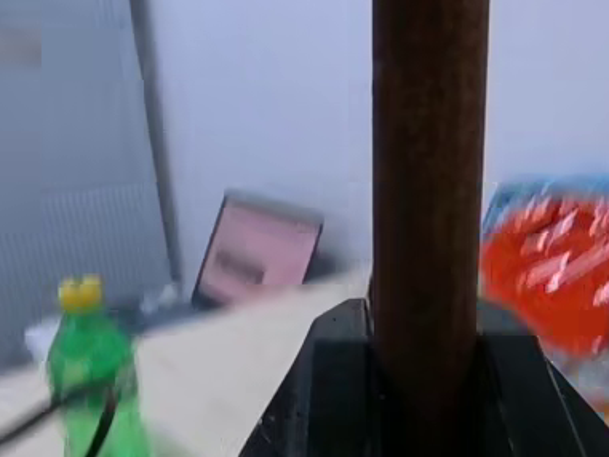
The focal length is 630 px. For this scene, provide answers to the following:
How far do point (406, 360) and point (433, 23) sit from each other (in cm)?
3.7

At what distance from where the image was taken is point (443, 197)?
6.8cm

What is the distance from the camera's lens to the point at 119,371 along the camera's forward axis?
18.17 inches

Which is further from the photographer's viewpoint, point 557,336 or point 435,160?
point 557,336

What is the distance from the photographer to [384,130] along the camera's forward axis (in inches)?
2.72

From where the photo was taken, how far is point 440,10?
2.58 inches

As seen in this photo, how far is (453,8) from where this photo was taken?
6.6 centimetres

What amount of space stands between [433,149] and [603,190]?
0.664m

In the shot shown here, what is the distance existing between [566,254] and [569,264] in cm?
1.2

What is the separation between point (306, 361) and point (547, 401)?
27 millimetres

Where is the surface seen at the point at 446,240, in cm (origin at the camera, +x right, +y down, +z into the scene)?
(1.5, 0.1, 6.8)

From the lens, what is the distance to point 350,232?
1079 mm

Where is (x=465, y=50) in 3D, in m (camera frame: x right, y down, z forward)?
(0.017, -0.019, 0.066)

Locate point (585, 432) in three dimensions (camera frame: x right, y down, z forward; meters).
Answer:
(0.029, 0.021, 0.063)

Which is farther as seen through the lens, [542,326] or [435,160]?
[542,326]

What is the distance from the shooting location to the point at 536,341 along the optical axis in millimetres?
74

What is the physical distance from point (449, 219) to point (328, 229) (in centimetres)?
106.5

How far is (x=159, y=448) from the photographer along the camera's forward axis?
541mm

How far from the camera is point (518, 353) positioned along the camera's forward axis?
72mm

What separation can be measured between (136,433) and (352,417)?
18.60 inches
